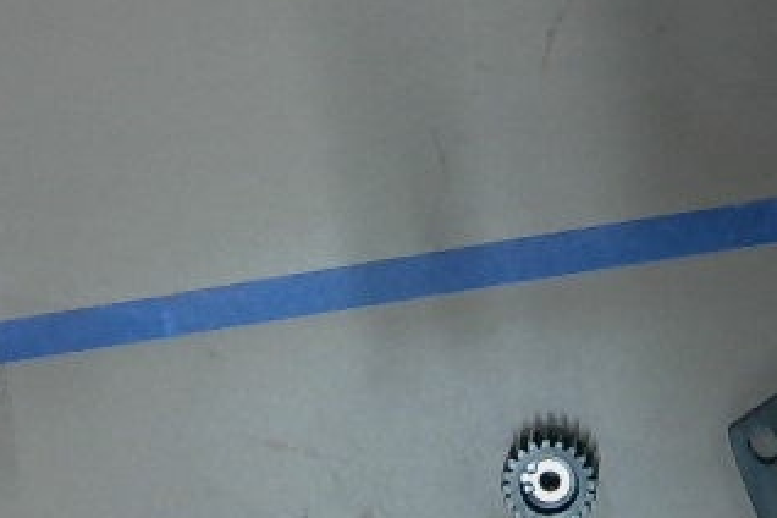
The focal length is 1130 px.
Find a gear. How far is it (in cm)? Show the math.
Position in the image: (548, 470)
Endpoints: (502, 477), (597, 477)
Span in pixels = 597 - 502 = 95 px
Physical span ≈ 2.1 cm
Depth = focal length · physical span / span in pixels = 1130 · 2.1 / 95 = 25.0 cm
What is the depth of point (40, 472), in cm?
27.1
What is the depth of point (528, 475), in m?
0.26
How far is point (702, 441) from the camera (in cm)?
25.9
